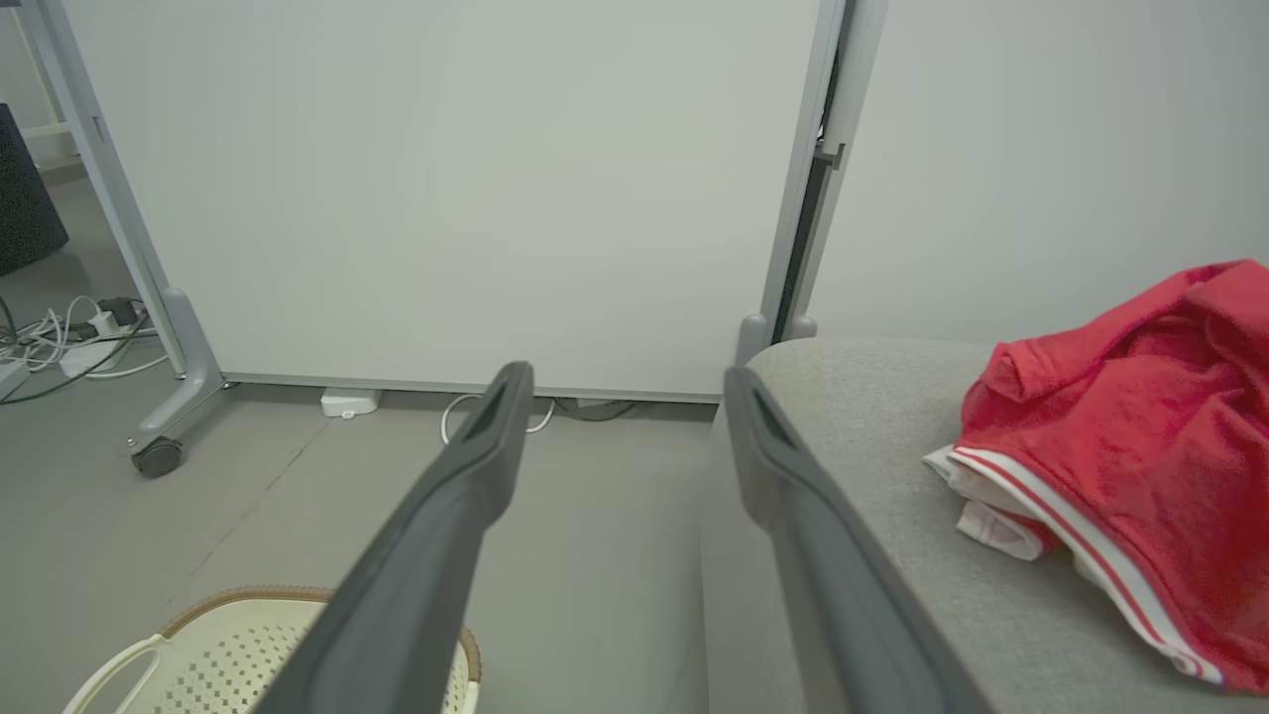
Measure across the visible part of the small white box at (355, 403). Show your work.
True span ~ 9.7 cm
Edge pixels: (321, 402), (377, 405)
Span in the image = sqrt((377 - 321)**2 + (405 - 402)**2) = 56 px
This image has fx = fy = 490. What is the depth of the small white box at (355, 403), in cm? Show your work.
Depth = focal length * true span / span in the image = 490 * 9.7 / 56 = 84.9 cm
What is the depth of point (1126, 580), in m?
0.20
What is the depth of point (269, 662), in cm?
46.1
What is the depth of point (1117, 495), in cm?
20.0
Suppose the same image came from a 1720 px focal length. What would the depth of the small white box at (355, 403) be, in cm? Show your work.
Depth = focal length * true span / span in the image = 1720 * 9.7 / 56 = 297.9 cm
